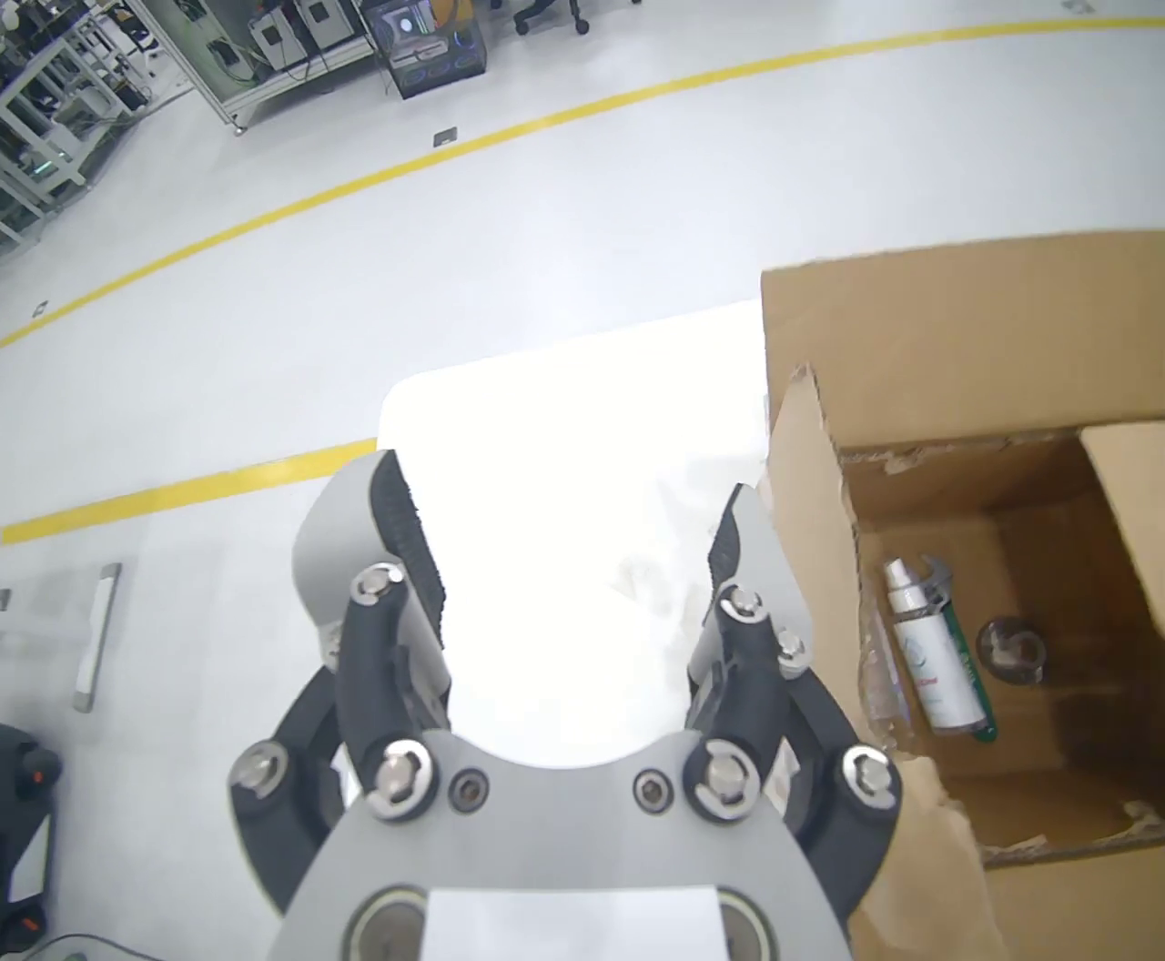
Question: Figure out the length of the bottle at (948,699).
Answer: 5.5 inches

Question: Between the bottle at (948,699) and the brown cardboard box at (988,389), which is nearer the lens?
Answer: the brown cardboard box

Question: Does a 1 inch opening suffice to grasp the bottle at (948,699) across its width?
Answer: no

